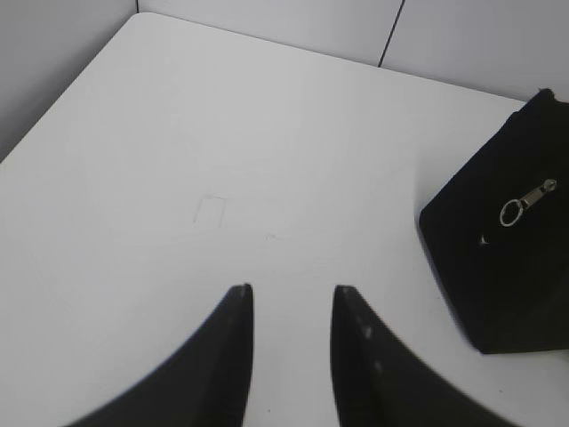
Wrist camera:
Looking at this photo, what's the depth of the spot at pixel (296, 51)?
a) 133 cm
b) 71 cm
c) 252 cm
b) 71 cm
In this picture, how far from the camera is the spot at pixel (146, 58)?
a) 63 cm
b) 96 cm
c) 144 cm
a) 63 cm
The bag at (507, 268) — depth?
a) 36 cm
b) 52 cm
a) 36 cm
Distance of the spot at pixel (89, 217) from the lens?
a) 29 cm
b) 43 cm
b) 43 cm
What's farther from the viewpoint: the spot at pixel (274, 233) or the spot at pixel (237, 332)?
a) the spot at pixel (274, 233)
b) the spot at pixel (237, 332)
a) the spot at pixel (274, 233)
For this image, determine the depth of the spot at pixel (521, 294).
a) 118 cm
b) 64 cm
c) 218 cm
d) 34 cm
d) 34 cm
